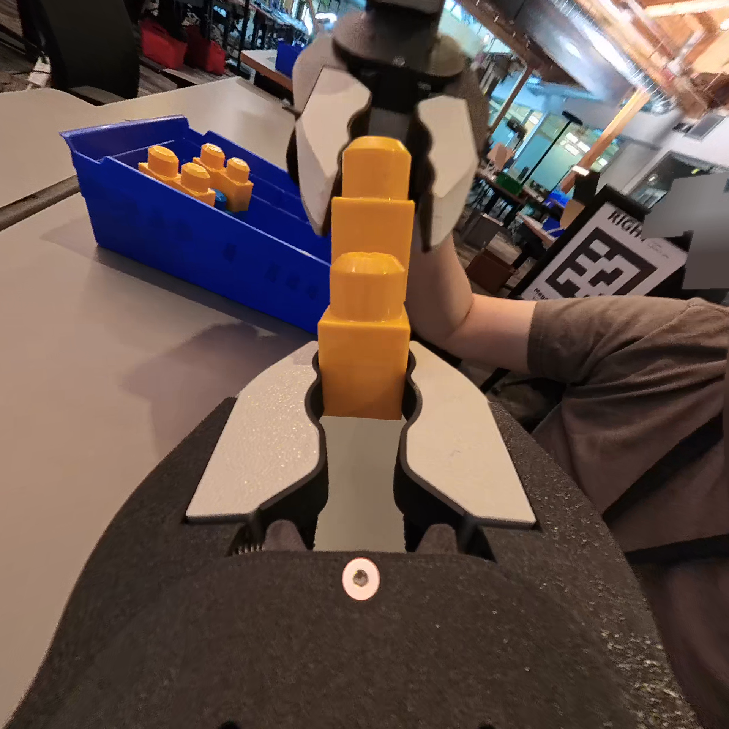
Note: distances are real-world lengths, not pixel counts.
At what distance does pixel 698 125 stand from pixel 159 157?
7.469 metres

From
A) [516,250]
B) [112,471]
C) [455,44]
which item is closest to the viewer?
[455,44]

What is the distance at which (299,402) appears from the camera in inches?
3.63

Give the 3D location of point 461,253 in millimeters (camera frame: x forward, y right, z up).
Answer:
(3710, 1172, 1343)

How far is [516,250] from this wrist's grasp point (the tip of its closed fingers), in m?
5.727

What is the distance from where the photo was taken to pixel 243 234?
297 mm

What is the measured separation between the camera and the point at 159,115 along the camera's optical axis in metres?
0.708

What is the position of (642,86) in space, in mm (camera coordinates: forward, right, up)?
(4472, 4061, 4061)

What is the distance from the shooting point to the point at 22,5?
73.54 inches

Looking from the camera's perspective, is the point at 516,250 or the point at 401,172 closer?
the point at 401,172

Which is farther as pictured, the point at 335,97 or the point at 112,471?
the point at 112,471

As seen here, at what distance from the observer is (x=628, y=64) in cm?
430.8

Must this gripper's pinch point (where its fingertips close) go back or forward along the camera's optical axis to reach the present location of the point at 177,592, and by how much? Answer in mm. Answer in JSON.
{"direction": "back", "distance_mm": 97}

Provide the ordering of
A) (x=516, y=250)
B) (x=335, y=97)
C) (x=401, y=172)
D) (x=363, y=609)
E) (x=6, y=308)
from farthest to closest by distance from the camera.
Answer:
(x=516, y=250) → (x=6, y=308) → (x=335, y=97) → (x=401, y=172) → (x=363, y=609)

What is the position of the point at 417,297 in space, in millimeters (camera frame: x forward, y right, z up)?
(406, 70, 89)

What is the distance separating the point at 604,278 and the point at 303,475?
0.861 m

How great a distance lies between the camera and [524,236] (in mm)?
3172

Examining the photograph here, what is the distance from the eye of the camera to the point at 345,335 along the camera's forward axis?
0.104 meters

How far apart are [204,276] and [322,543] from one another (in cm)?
29.8

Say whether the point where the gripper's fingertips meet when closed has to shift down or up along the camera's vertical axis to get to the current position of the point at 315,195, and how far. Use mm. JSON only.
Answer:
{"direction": "up", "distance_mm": 63}

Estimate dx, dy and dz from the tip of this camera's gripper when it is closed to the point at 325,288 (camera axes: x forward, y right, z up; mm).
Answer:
(192, -42, 76)

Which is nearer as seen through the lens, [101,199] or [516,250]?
[101,199]

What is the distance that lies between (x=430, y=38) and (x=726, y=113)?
23.907 ft

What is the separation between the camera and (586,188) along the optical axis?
98.86 inches

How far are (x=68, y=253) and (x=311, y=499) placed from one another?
39.1 cm

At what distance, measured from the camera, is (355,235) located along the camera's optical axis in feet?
0.356

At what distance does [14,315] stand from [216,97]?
117.6 cm
